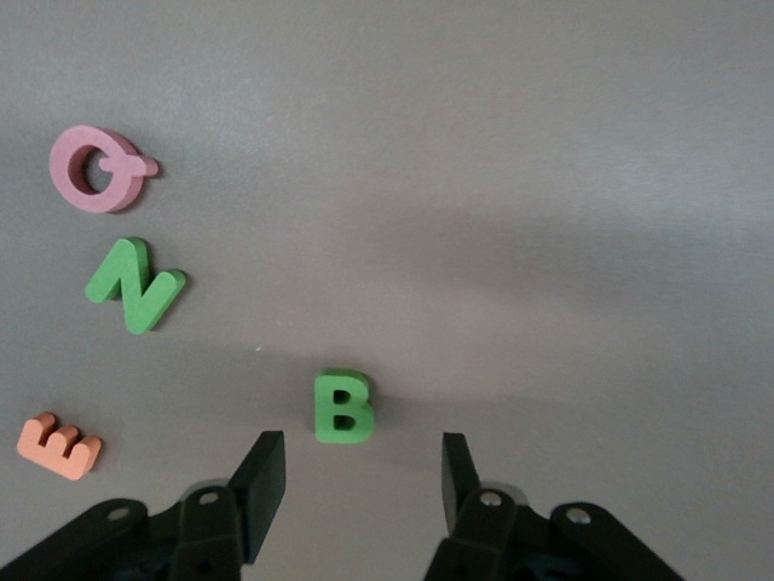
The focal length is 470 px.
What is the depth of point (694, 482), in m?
0.207
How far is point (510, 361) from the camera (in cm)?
19.7
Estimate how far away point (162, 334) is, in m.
0.201
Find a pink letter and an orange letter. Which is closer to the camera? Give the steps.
Pink letter: pixel (100, 167), depth ≈ 17.9 cm
Orange letter: pixel (58, 443), depth ≈ 20.8 cm
Comparison: 17.9 < 20.8
Closer to the camera: pink letter
